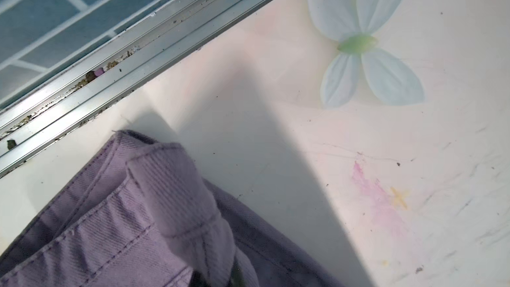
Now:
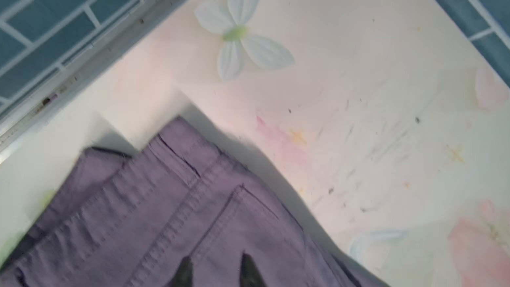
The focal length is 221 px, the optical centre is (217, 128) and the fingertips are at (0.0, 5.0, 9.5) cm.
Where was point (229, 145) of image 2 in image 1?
[312, 191]
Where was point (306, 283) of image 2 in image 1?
out of view
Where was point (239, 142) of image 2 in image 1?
[325, 190]
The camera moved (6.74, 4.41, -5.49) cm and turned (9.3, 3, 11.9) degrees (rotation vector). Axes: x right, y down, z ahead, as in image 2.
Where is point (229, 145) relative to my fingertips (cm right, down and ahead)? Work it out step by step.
In image 1: (312, 191)
Lens distortion: small
Corrected for the turn = (312, 191) rotated by (-9.3, -3, -11.9) degrees = (318, 209)
Shift in x = 318 − 229 = 89 px
Pixels from centre = 318 − 217 = 101 px
Depth = (focal length × move right − pixels from centre × move ahead) ÷ shift = (221 × 6.74 − 101 × (-5.49)) ÷ 89 = (1489.54 − (-554.49)) ÷ 89 = 2044.03 ÷ 89 = 23.0 cm
Right of the camera ≈ 1.3 cm
Down from the camera ≈ 1.6 cm
Offset = (right, down, depth) − fingertips = (1.3, 1.6, 23.0) − (0.0, 5.0, 9.5) = (1.3, -3.4, 13.5) cm
Between the fingers? no
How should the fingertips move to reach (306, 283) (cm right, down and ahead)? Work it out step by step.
In image 1: out of view, so can't triangulate
Depth ≈ 22.6 cm
Right of the camera ≈ 9.2 cm
Down from the camera ≈ 14.8 cm
Offset = (right, down, depth) − fingertips = (9.2, 14.8, 22.6) − (0.0, 5.0, 9.5) = (9.2, 9.8, 13.1) cm
Between the fingers? no
